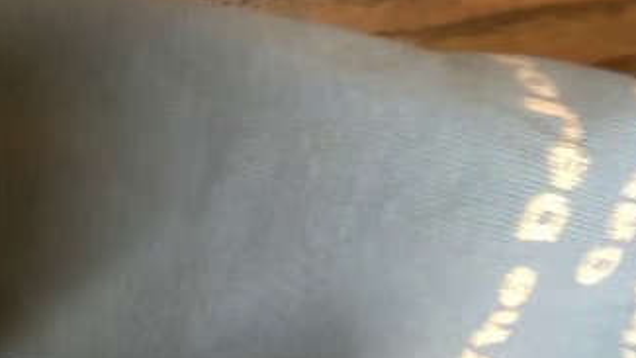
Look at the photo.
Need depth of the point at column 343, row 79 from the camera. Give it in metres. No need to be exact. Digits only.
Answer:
0.08
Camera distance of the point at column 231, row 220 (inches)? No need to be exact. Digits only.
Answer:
3
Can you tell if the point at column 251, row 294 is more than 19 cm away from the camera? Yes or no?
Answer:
no
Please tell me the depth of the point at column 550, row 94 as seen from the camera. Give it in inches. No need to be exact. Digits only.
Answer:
4
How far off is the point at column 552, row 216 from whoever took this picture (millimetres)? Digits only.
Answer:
100
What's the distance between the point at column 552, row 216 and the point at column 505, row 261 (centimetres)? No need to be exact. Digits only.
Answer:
1
